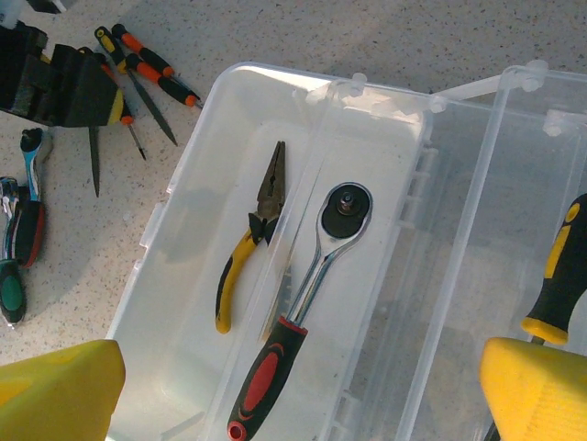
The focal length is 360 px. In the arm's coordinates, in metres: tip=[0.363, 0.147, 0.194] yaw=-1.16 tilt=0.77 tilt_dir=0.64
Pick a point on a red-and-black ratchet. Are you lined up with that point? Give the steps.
Red-and-black ratchet: pixel (343, 220)
Where the gripper would land if lowered vertically: (352, 338)
Gap right in the picture ≈ 0.005 m (measured in the arm's xy plane; from this camera angle, the point appears left of the landing spot)
Gap up in the picture ≈ 0.063 m
Picture right, in the arm's axes = (cos(yaw), sin(yaw)) = (cos(-1.16), sin(-1.16)) = (0.399, -0.917)
Picture up, in the arm's axes = (-sin(yaw), cos(yaw)) = (0.917, 0.399)
Move = gap right × picture right + gap up × picture up = 0.005 × (0.399, -0.917) + 0.063 × (0.917, 0.399) = (0.060, 0.021) m
Target = tip + move = (0.363, 0.147) + (0.060, 0.021) = (0.423, 0.168) m
Length of the move = √(0.060² + 0.021²) = 0.064 m
Lined up (within 0.02 m)? 0.064 ≥ 0.02, so no
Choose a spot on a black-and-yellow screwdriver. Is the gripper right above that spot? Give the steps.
Black-and-yellow screwdriver: pixel (547, 321)
Where the gripper would land if lowered vertically: (352, 338)
Gap right in the picture ≈ 0.082 m
Gap up in the picture ≈ 0.009 m
Picture right, in the arm's axes = (cos(yaw), sin(yaw)) = (cos(-1.16), sin(-1.16)) = (0.399, -0.917)
Picture up, in the arm's axes = (-sin(yaw), cos(yaw)) = (0.917, 0.399)
Move = gap right × picture right + gap up × picture up = 0.082 × (0.399, -0.917) + 0.009 × (0.917, 0.399) = (0.041, -0.072) m
Target = tip + move = (0.363, 0.147) + (0.041, -0.072) = (0.404, 0.075) m
Length of the move = √(0.041² + (-0.072)²) = 0.083 m
Lined up (within 0.02 m)? 0.083 ≥ 0.02, so no
